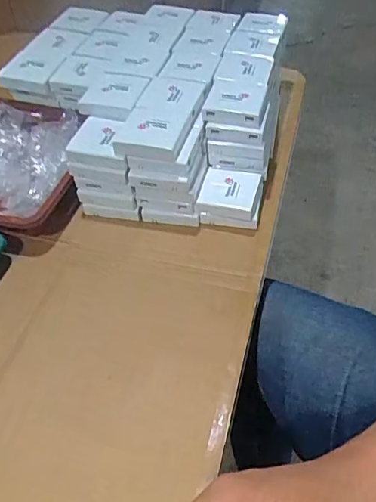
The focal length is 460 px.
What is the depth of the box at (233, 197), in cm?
68.0
